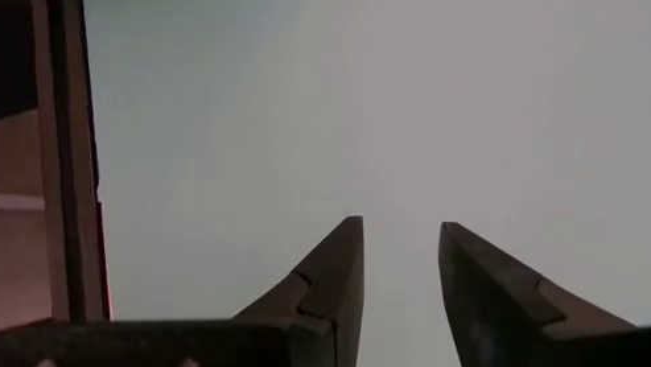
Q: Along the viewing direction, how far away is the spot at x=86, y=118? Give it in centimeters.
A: About 19.7 cm.
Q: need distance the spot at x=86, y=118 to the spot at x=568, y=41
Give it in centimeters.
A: About 23.4 cm.
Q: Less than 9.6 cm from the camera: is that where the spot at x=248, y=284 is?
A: No.
